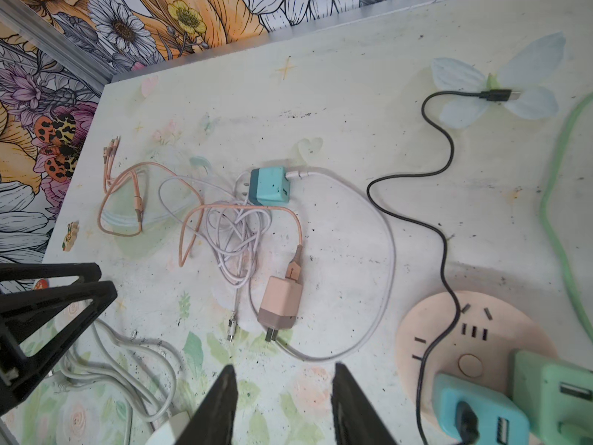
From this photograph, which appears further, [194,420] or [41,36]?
[41,36]

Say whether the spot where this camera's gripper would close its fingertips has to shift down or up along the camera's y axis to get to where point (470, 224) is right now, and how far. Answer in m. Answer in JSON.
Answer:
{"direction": "up", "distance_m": 0.053}

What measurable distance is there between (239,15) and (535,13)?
1.261 ft

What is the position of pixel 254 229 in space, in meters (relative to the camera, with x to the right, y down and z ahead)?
(-0.056, 0.010, 0.323)

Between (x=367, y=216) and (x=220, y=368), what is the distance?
0.24 meters

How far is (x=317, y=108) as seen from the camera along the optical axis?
335 millimetres

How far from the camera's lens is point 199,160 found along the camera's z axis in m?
0.40

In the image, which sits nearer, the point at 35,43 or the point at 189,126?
the point at 189,126

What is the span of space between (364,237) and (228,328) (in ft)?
0.61

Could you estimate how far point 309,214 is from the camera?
29.8 cm

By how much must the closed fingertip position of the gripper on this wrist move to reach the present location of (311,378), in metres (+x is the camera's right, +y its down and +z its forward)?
(0.021, 0.094, 0.156)

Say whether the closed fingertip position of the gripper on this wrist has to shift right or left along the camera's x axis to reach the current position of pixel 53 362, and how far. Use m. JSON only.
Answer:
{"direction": "left", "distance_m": 0.157}

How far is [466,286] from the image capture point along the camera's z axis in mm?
221

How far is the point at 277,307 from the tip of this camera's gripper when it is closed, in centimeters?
15.0

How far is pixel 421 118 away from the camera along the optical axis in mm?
277

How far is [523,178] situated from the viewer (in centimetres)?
22.8

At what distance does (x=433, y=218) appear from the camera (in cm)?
24.6

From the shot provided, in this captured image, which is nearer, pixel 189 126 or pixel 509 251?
pixel 509 251

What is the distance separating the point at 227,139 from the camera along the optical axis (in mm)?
386

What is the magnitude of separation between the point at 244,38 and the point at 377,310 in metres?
0.48

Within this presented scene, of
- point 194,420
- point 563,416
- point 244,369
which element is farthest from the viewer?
point 244,369

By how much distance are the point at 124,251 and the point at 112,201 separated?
0.384 ft

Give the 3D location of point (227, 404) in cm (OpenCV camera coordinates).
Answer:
(-2.1, 5.2, 7.2)

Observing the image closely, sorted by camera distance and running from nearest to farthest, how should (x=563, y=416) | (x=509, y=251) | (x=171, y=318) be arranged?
(x=563, y=416) → (x=509, y=251) → (x=171, y=318)

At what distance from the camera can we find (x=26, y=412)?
0.41 metres

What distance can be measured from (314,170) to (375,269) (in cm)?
13.3

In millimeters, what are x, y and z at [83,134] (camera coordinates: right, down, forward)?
(-550, -212, 624)
